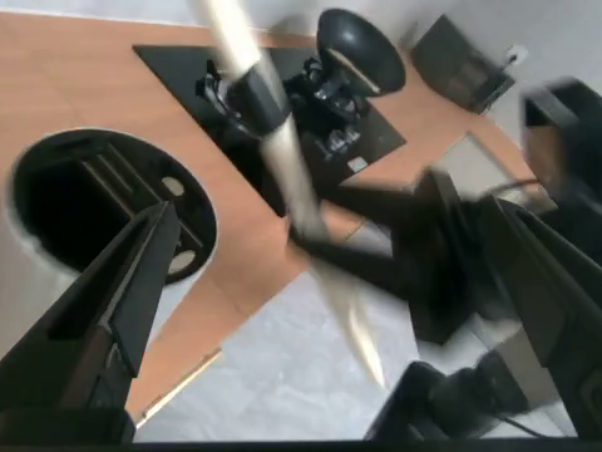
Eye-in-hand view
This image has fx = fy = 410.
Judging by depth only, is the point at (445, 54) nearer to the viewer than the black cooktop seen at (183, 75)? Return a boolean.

False

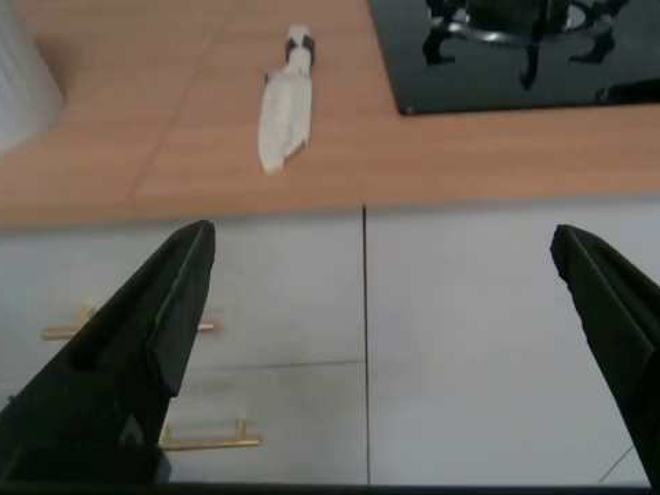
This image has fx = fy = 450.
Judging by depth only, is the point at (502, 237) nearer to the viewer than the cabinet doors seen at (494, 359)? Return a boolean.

True

